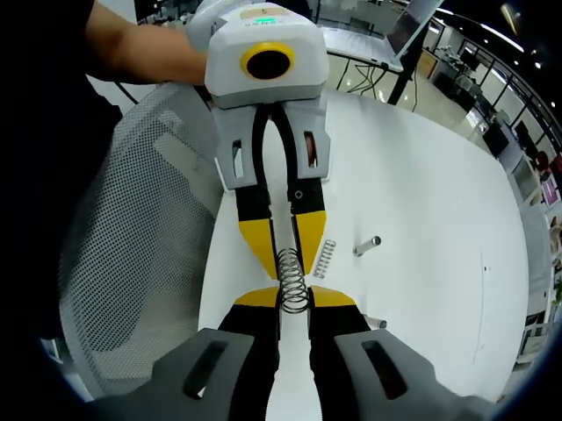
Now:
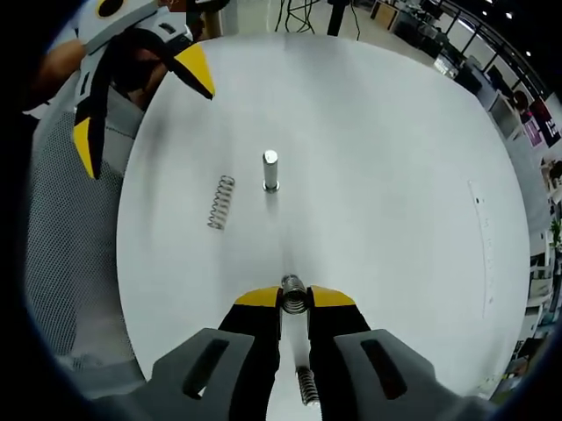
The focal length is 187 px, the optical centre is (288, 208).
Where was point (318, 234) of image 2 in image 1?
[382, 288]
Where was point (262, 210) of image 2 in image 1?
[350, 268]
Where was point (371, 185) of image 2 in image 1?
[417, 257]
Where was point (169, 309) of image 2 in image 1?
hidden
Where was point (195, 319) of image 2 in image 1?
[285, 342]
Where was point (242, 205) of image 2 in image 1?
[337, 263]
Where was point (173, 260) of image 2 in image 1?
hidden
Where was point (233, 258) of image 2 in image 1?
hidden
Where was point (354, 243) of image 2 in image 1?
[401, 296]
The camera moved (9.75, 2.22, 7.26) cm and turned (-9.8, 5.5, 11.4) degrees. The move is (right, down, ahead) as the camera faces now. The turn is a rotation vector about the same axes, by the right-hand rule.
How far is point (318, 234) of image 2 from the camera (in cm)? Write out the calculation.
Match in image 1: (382, 288)
Lens distortion: too large to triangulate
Estimated depth: about 17.7 cm
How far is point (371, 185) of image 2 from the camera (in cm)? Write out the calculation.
Match in image 1: (417, 257)
Lens distortion: too large to triangulate
Estimated depth: about 19.8 cm
